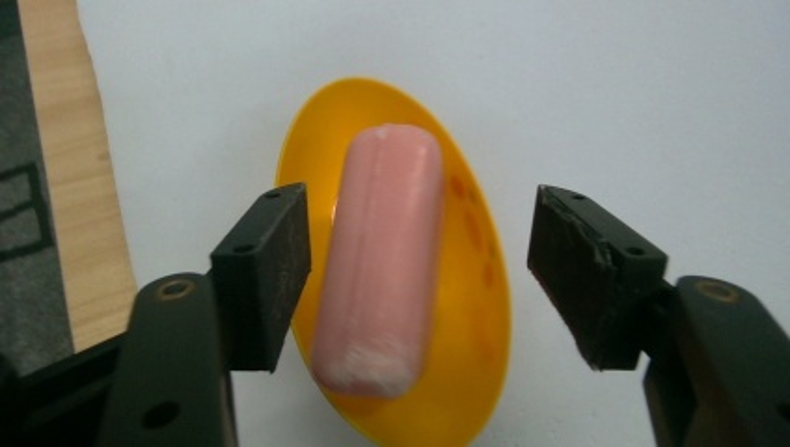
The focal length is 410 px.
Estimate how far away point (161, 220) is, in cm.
18.4
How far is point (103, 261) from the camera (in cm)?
18.0
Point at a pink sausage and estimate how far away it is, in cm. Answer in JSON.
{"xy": [382, 270], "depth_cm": 12.5}
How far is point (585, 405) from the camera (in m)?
0.17
